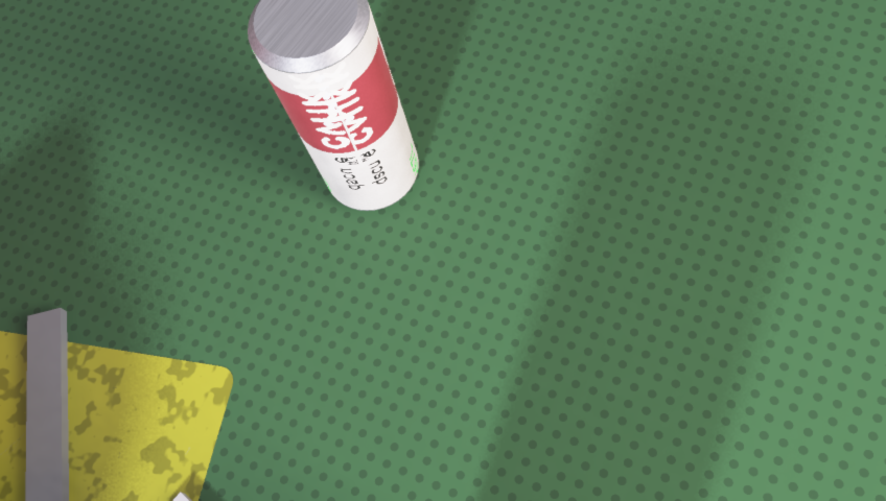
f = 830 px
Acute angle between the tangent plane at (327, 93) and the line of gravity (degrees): 0
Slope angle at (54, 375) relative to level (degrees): 0
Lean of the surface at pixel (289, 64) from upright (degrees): 45
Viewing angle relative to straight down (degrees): 25
